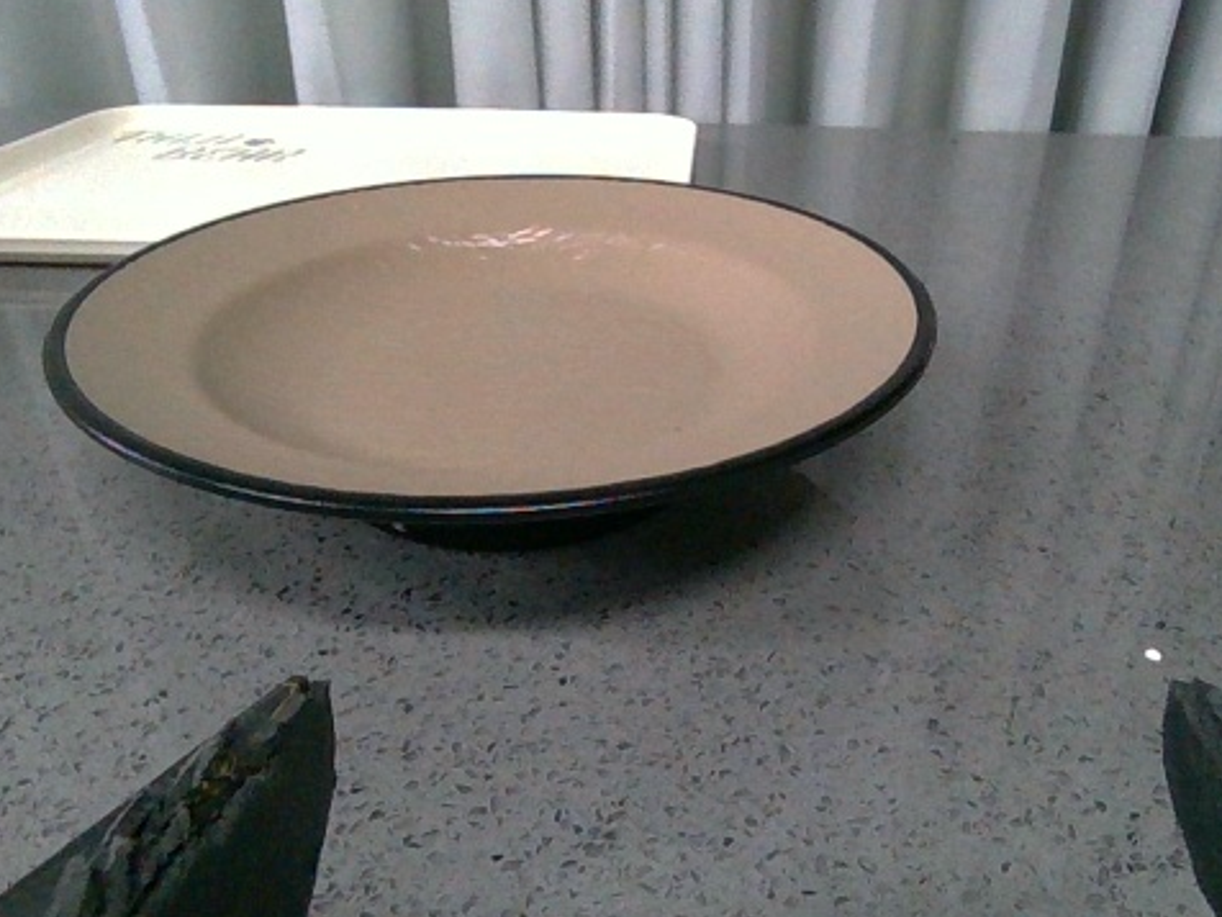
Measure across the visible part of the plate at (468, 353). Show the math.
Physical size ≈ 20.4 cm
Opposite edges: (52, 392), (932, 312)
Size in the image = sqrt((932 - 52)^2 + (392 - 312)^2) = 884 px
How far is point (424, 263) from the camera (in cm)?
33.9
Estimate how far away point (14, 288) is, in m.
0.41
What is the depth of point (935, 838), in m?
0.18
